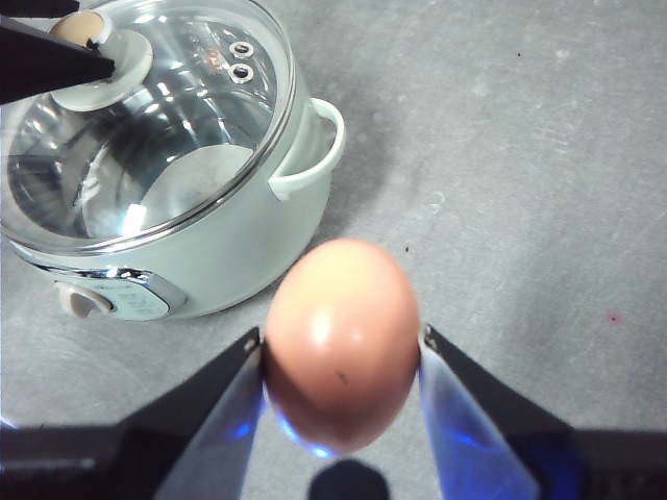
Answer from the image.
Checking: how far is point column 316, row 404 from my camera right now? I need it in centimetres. 10.7
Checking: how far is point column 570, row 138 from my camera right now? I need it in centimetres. 41.5
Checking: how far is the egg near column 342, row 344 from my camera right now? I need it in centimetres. 10.6
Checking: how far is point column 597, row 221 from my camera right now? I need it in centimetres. 37.7
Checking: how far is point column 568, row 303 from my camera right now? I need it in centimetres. 35.2
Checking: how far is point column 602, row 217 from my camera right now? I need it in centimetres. 37.7
